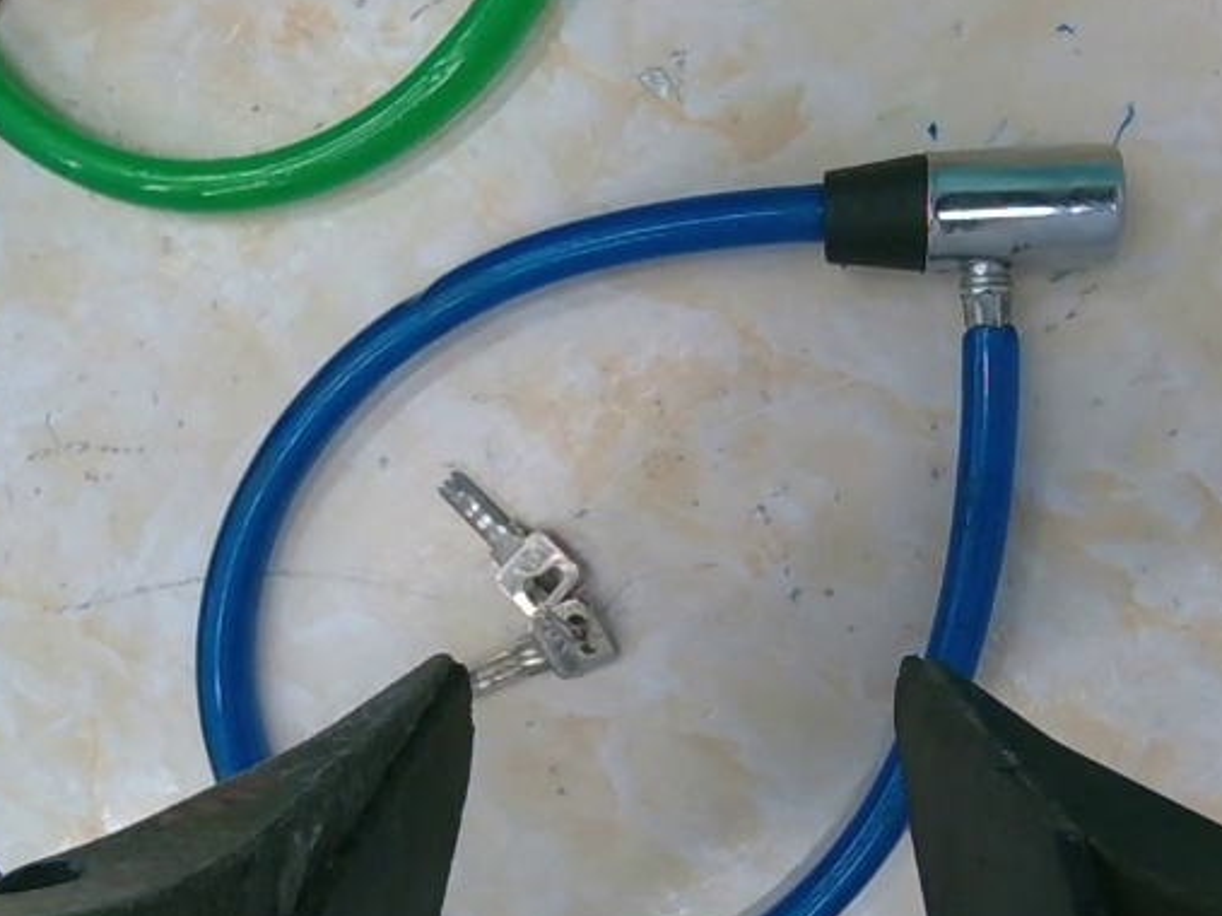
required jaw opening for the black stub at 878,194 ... 20 mm
